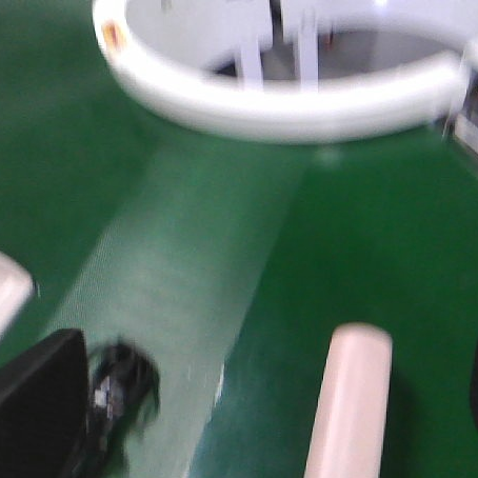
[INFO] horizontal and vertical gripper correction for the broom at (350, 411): Right by 40 mm; down by 129 mm.
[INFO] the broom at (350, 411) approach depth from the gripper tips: 139 mm.
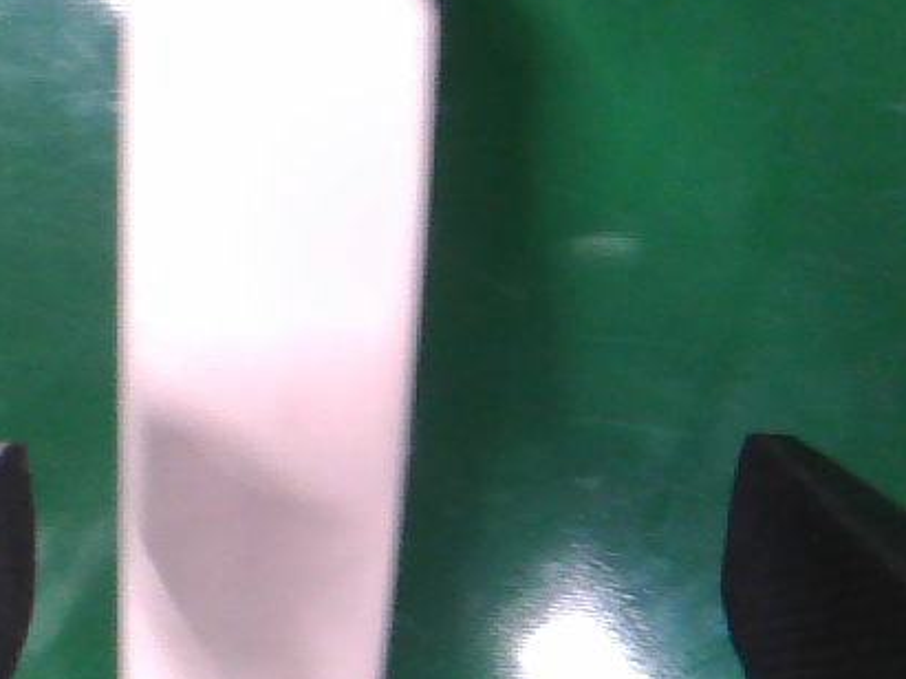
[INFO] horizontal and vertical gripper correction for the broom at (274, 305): Left by 14 mm; up by 14 mm.
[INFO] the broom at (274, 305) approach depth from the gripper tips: 27 mm.
